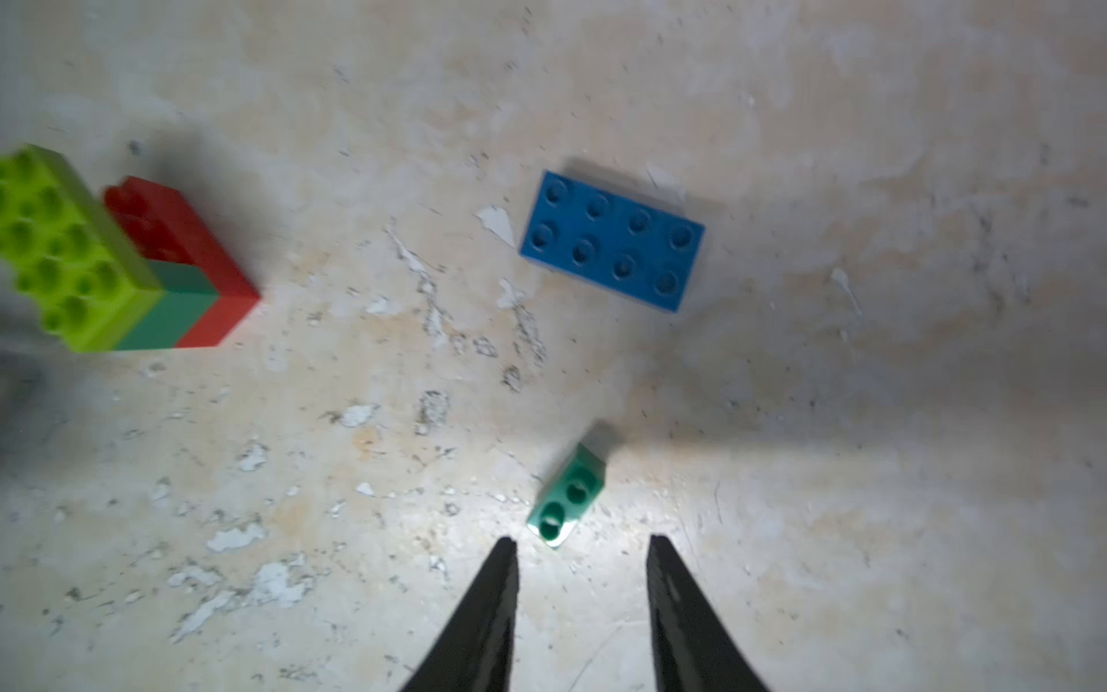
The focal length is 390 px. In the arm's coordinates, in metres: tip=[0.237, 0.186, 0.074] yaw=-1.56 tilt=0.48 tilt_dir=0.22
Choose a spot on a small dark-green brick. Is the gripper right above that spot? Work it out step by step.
Small dark-green brick: at (565, 495)
Spot straight below the gripper: (587, 484)
Gap right in the image ~ -0.008 m
Gap up in the image ~ -0.004 m
Image right, in the arm's axes = (cos(yaw), sin(yaw)) = (cos(-1.56), sin(-1.56)) = (0.011, -1.000)
Image up, in the arm's axes = (-sin(yaw), cos(yaw)) = (1.000, 0.011)
Move = gap right * image right + gap up * image up = -0.008 * (0.011, -1.000) + (-0.004) * (1.000, 0.011) = (-0.004, 0.008) m
Goal = tip + move = (0.237, 0.186) + (-0.004, 0.008) = (0.233, 0.194) m
Length of the move = sqrt((-0.004)**2 + 0.008**2) = 0.009 m
Lined up (within 0.02 m)? 0.009 < 0.02, so yes
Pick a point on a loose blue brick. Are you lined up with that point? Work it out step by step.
Loose blue brick: at (610, 239)
Spot straight below the gripper: (587, 484)
Gap right in the image ~ 0.009 m
Gap up in the image ~ 0.084 m
Image right, in the arm's axes = (cos(yaw), sin(yaw)) = (cos(-1.56), sin(-1.56)) = (0.011, -1.000)
Image up, in the arm's axes = (-sin(yaw), cos(yaw)) = (1.000, 0.011)
Move = gap right * image right + gap up * image up = 0.009 * (0.011, -1.000) + 0.084 * (1.000, 0.011) = (0.084, -0.008) m
Goal = tip + move = (0.237, 0.186) + (0.084, -0.008) = (0.321, 0.178) m
Length of the move = sqrt(0.084**2 + (-0.008)**2) = 0.084 m
Lined up (within 0.02 m)? 0.084 >= 0.02, so no
